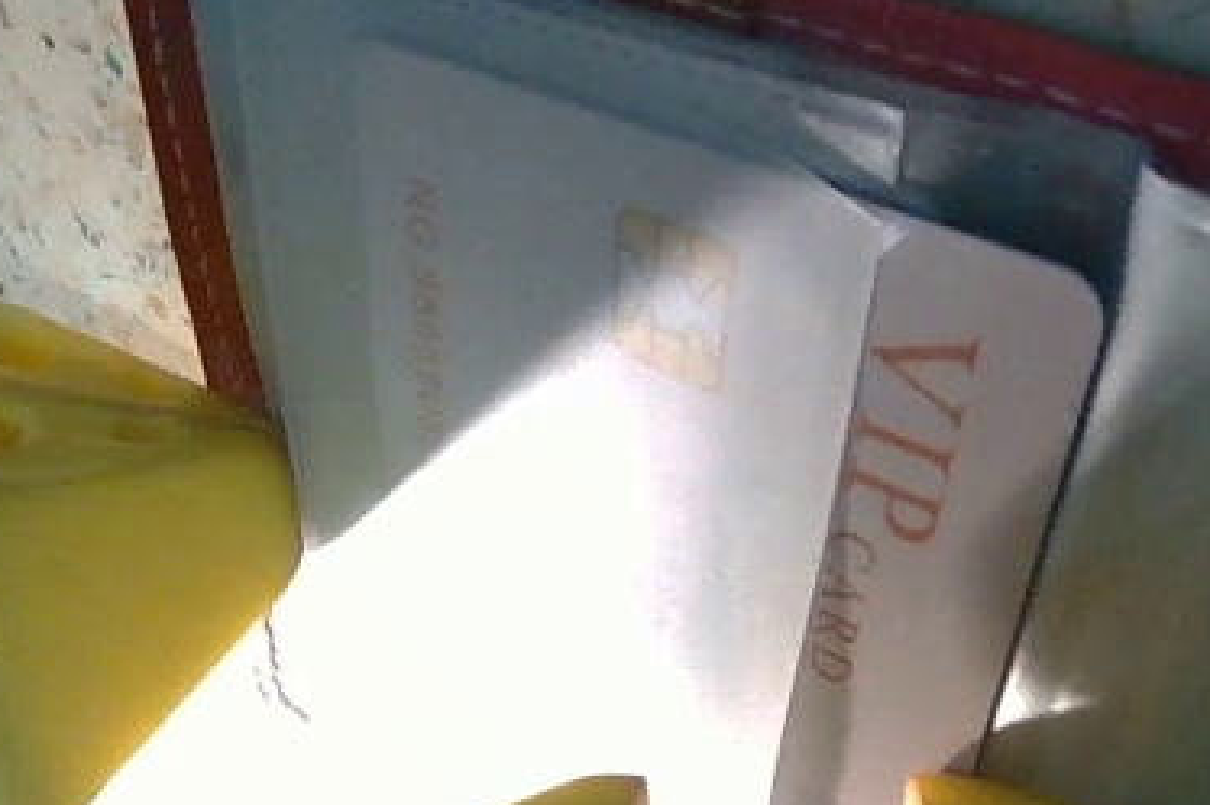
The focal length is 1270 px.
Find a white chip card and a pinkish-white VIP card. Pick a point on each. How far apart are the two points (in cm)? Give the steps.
White chip card: at (561, 421), depth ≈ 9.6 cm
Pinkish-white VIP card: at (965, 515), depth ≈ 8.0 cm
Offset in the image plane ≈ 2.9 cm
Depth offset = 9.6 - 8.0 = 1.6 cm
Total distance = sqrt(offset in the image plane^2 + depth offset^2) = sqrt(2.9^2 + 1.6^2) = 3.3 cm
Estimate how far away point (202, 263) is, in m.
0.116
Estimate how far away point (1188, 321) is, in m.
0.068
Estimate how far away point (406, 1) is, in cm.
8.7
